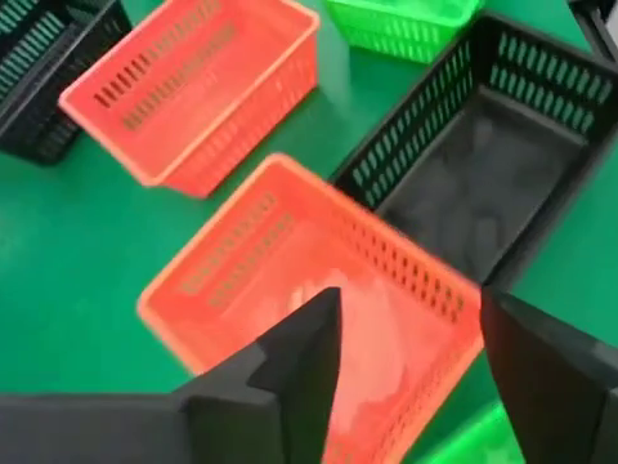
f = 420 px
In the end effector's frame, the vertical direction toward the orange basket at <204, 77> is up.
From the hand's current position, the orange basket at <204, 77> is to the left.
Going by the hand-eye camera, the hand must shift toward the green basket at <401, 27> up.
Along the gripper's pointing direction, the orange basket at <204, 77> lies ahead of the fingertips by 26.3 centimetres.
